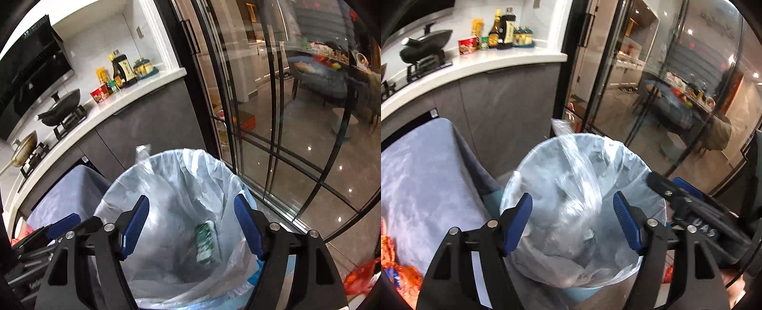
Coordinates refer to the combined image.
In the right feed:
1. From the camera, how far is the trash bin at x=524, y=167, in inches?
about 7.9in
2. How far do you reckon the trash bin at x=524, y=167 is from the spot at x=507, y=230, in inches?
about 5.4in
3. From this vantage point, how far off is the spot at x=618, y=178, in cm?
about 30.1cm
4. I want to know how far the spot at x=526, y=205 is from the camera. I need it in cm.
about 10.1cm
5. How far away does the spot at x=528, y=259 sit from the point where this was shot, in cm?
about 12.1cm
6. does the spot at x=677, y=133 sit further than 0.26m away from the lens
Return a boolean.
true
